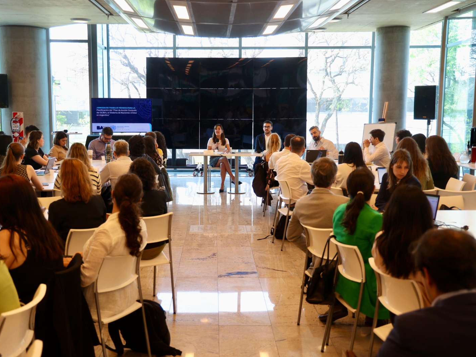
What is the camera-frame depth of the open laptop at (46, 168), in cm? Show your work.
Edge pixels: (36, 174), (56, 159)
Physical size across the line of sight ≈ 36.1 cm
Size in the image = √((56 − 36)² + (174 − 159)²) = 25 px
Focal length ≈ 460 px
Distance = focal length × physical size ÷ size in the image = 460 × 36.1 ÷ 25 = 664.2 cm
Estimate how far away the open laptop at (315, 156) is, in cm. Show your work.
Edge pixels: (305, 156), (326, 155)
Physical size across the line of sight ≈ 35.5 cm
Size in the image = √((326 − 305)² + (156 − 155)²) = 21 px
Distance = focal length × physical size ÷ size in the image = 460 × 35.5 ÷ 21 = 777.6 cm
